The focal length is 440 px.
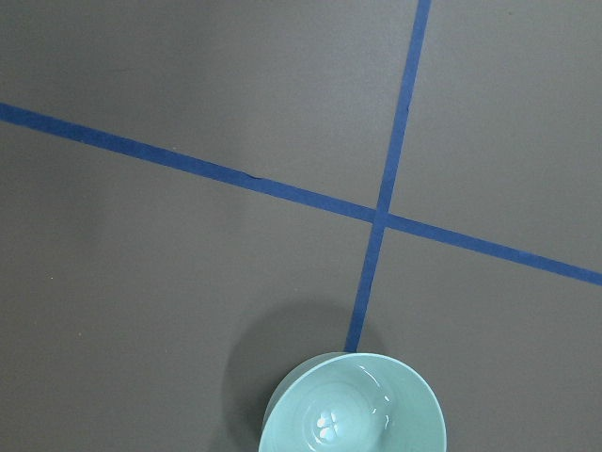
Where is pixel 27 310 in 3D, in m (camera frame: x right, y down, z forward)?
(-0.162, 0.049, 0.257)

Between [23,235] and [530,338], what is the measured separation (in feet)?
1.199

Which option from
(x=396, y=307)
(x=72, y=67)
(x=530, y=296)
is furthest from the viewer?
(x=530, y=296)

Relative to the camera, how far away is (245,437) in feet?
0.948

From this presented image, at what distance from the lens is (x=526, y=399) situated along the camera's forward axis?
34.4 cm

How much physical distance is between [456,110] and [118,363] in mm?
294

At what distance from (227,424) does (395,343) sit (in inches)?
5.07

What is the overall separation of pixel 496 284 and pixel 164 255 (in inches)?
9.71

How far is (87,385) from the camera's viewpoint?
26.5 cm

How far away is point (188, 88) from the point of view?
0.281 metres

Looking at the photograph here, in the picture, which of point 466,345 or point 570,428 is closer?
point 466,345

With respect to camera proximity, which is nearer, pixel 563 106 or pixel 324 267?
pixel 324 267

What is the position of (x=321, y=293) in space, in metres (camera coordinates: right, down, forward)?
(0.014, 0.045, 0.302)

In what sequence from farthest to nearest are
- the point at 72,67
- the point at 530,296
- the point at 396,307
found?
the point at 530,296, the point at 396,307, the point at 72,67

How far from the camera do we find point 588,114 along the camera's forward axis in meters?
0.361

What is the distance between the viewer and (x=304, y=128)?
0.983 feet

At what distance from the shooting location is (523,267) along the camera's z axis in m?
0.344

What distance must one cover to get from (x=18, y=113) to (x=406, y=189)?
0.255 m

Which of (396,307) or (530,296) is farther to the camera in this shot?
(530,296)

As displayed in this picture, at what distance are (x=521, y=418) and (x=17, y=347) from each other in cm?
36.1

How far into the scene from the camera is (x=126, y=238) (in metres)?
0.271

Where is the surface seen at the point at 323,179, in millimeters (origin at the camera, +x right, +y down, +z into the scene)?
(15, -34, 303)

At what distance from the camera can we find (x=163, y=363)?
0.906ft
